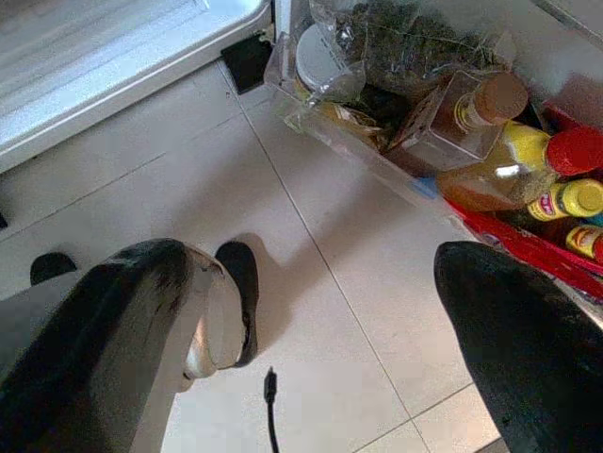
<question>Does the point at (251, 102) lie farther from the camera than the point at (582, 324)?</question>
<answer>Yes</answer>
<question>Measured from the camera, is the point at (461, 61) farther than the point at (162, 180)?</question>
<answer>No</answer>
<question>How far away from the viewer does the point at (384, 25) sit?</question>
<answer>About 13.2 inches</answer>
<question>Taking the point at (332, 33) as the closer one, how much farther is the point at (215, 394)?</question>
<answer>About 11.6 inches</answer>
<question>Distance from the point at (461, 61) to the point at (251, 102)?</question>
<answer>About 15.5 inches</answer>
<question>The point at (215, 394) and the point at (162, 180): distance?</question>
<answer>About 14.5 inches</answer>
